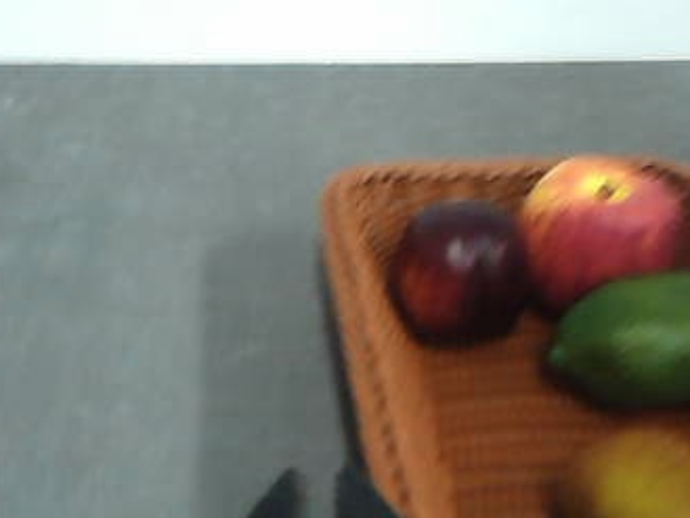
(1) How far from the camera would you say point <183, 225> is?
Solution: 54 centimetres
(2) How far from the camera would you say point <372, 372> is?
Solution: 34 centimetres
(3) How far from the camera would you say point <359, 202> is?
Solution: 46 centimetres
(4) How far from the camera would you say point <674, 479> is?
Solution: 30 centimetres
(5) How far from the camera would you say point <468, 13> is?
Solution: 75 centimetres
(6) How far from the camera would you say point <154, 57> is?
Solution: 74 centimetres
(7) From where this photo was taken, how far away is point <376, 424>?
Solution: 32 centimetres
